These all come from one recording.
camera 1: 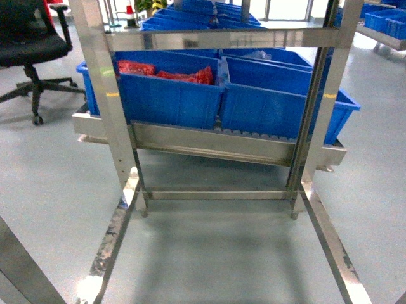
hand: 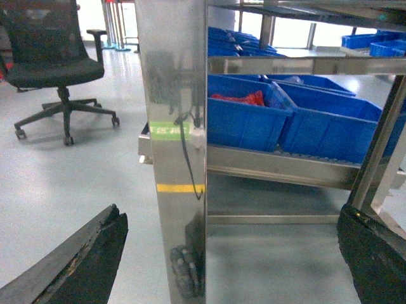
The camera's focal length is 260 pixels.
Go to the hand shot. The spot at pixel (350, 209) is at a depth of 92 millimeters.
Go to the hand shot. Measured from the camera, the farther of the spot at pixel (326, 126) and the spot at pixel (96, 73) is the spot at pixel (96, 73).
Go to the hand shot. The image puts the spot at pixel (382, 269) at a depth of 75 millimeters.
